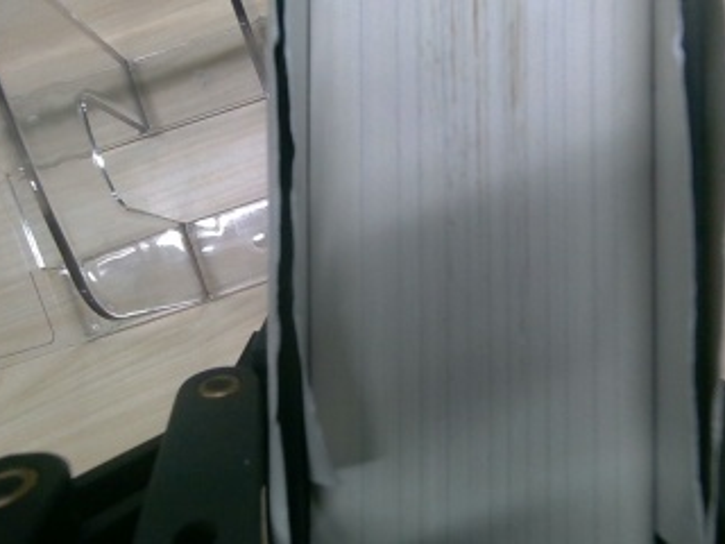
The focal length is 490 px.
Prompt: Compute the depth of the point at x=551, y=87 in camera coordinates. In millimeters, please. Tell me briefly.
Response: I'd estimate 64mm.

Prompt: Compute the depth of the point at x=531, y=465 in camera coordinates. In millimeters, please. Tell me briefly.
Response: I'd estimate 65mm.

Prompt: Compute the depth of the point at x=48, y=323 in camera coordinates. In millimeters, please. Tell me briefly.
Response: I'd estimate 282mm.

Prompt: Compute the depth of the point at x=522, y=302 in camera coordinates. In millimeters, please. Tell me briefly.
Response: I'd estimate 64mm.

